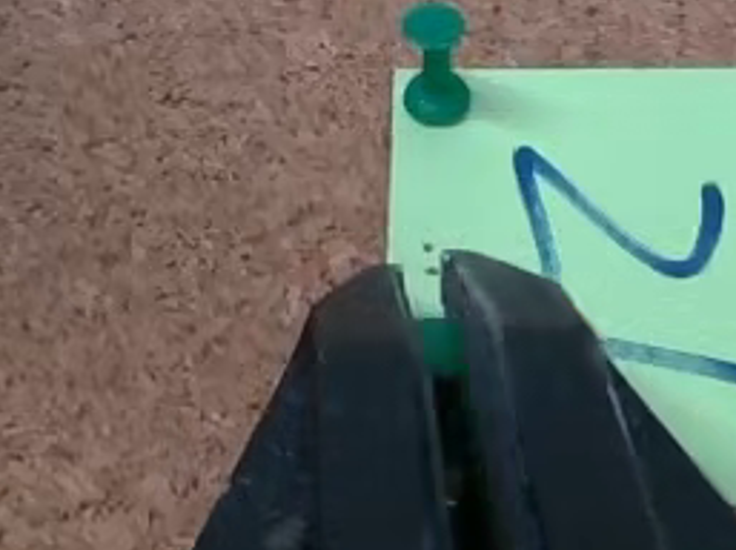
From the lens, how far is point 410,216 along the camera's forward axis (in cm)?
11.9

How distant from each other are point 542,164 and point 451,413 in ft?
0.146

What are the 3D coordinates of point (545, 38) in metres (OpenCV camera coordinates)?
(0.021, -0.028, 0.132)

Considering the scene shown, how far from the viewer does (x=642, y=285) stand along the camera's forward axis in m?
0.112

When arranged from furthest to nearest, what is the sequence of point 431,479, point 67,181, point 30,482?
point 67,181, point 30,482, point 431,479

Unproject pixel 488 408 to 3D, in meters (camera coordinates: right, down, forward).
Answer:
(0.008, 0.009, 0.078)

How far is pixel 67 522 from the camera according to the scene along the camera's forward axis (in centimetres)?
10.2

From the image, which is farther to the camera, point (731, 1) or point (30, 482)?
point (731, 1)

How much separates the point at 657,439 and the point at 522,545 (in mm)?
16

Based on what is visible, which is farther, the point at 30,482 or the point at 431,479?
the point at 30,482

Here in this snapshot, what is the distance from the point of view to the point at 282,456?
7.6cm

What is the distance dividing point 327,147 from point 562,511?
0.066 m

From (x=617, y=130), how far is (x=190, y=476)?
0.058 m

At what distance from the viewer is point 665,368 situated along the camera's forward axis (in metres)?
0.107

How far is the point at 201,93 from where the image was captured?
0.131 meters

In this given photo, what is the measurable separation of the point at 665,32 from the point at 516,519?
3.15 inches

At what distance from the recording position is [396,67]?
0.430 feet

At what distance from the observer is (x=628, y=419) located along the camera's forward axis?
0.077 m

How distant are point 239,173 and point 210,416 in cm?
3.0

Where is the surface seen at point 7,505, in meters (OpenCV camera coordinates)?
(-0.033, 0.021, 0.103)

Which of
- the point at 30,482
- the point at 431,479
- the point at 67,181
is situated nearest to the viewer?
the point at 431,479

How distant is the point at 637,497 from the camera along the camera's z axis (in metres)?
0.069
